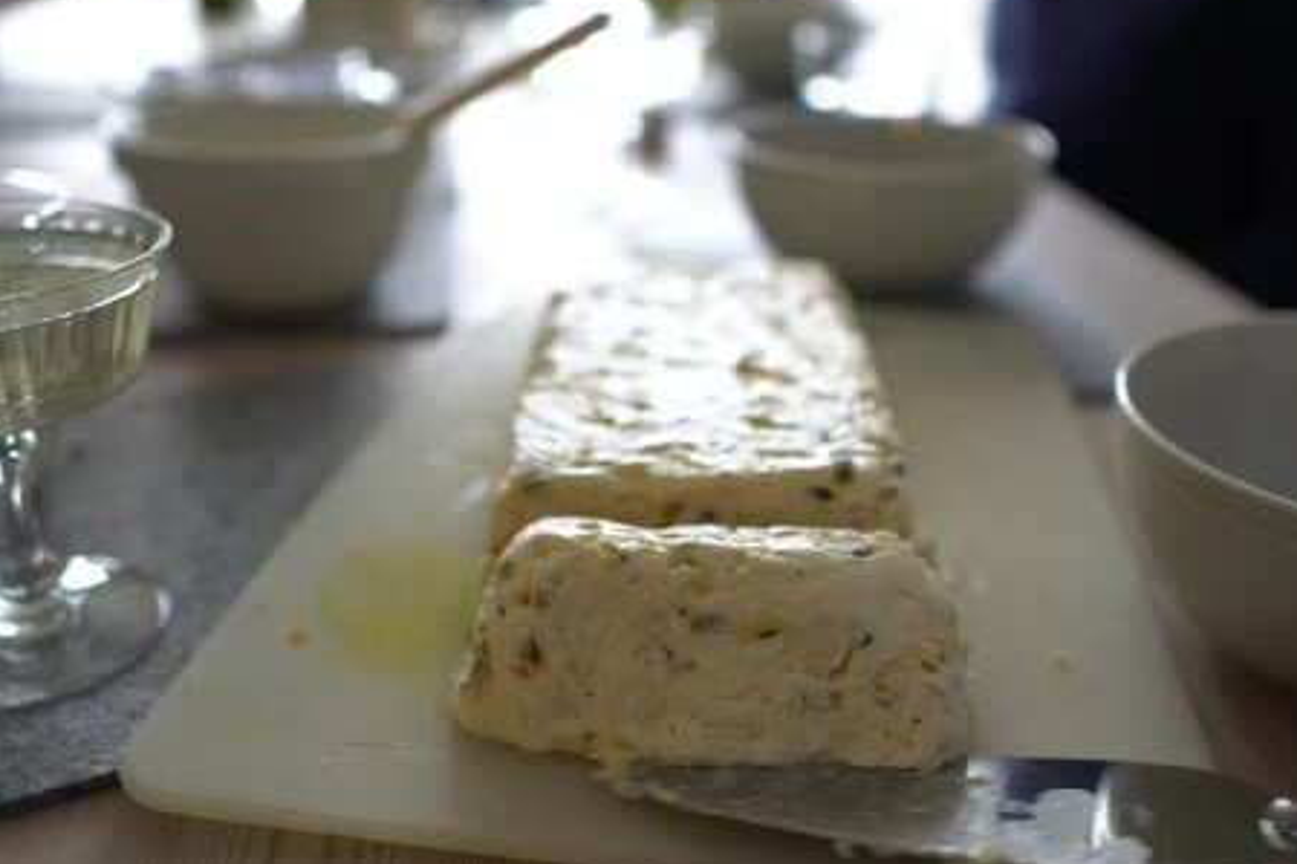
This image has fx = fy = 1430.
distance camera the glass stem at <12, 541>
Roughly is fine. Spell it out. thirty-six centimetres
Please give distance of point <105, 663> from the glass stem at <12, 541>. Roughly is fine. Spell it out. four centimetres
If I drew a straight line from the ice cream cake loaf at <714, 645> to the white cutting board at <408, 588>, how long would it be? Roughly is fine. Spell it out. eleven centimetres
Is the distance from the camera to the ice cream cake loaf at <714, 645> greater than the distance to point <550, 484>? nope
